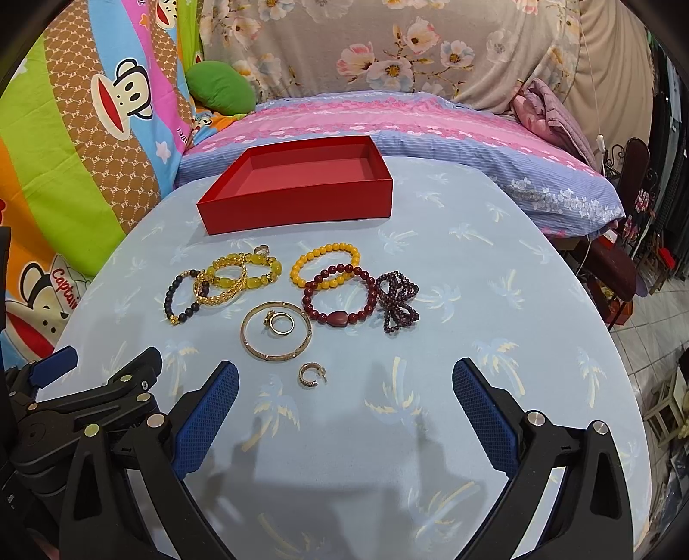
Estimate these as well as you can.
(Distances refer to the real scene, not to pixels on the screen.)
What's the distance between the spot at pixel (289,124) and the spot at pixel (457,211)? 22.2 inches.
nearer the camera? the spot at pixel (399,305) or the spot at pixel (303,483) The spot at pixel (303,483).
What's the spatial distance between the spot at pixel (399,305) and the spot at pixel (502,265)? 5.2 inches.
